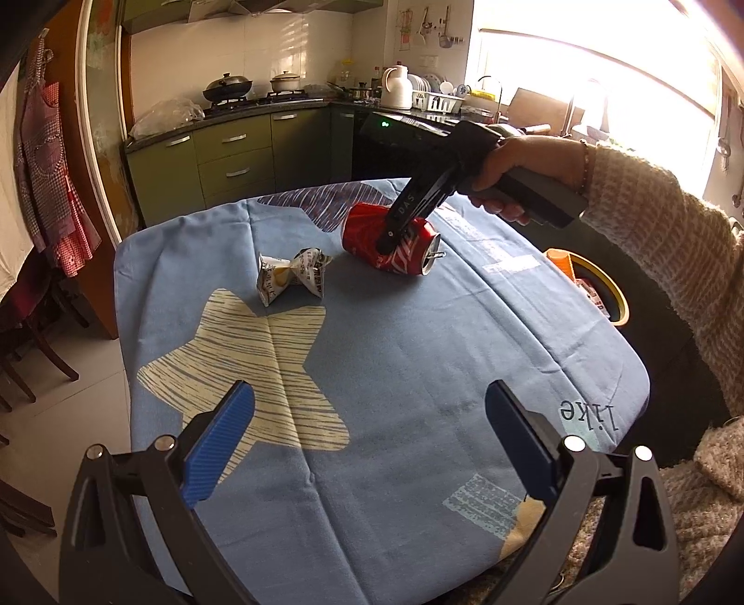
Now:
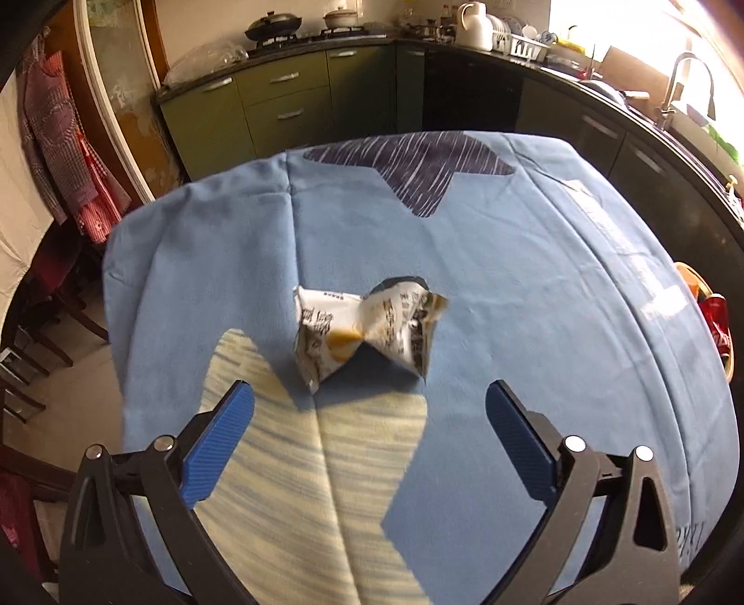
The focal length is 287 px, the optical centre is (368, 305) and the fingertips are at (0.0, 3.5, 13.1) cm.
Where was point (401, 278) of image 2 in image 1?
[308, 248]
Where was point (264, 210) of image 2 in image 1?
[234, 232]
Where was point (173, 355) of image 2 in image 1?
[179, 305]
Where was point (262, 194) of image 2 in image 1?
[232, 223]
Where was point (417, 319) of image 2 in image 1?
[317, 267]
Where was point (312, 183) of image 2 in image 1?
[263, 217]
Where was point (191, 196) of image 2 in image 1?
[185, 223]
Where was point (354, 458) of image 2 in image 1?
[287, 334]
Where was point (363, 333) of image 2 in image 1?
[290, 266]
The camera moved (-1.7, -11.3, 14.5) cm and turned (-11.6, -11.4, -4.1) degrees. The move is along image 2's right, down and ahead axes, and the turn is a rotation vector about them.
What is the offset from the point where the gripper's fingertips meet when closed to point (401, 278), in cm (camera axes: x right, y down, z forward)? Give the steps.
Match in image 1: (308, 248)
Lens distortion: small
Without the rotation = (308, 248) rotated by (11.6, 11.4, 4.1) degrees = (371, 184)
Parallax in y = 184 − 278 = -94 px
Pixels from centre = 184 − 305 = -121 px
Depth = (focal length × move down − pixels from centre × move ahead) ÷ parallax = (287 × (-11.3) − (-121) × 14.5) ÷ (-94) = (-3243.1 − (-1754.5)) ÷ (-94) = -1488.6 ÷ (-94) = 15.8 cm
Right of the camera = (x − centre x) × depth ÷ focal length = (401 − 368) × 15.8 ÷ 287 = 1.8 cm
Down from the camera = (y − centre y) × depth ÷ focal length = (278 − 305) × 15.8 ÷ 287 = -1.5 cm
From the fingertips = (right, down, depth) − fingertips = (1.8, -1.5, 15.8) − (0.0, 3.5, 13.1) = (1.8, -5.0, 2.7) cm
Is that point where the fingertips would close? no
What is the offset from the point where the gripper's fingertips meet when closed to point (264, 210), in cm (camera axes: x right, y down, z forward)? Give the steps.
Match in image 1: (234, 232)
Lens distortion: too large to triangulate
Depth ≈ 24.1 cm
Right of the camera ≈ -9.6 cm
Down from the camera ≈ -8.7 cm
From the fingertips = (right, down, depth) − fingertips = (-9.6, -8.7, 24.1) − (0.0, 3.5, 13.1) = (-9.6, -12.2, 11.0) cm
Is that point where the fingertips would close? no
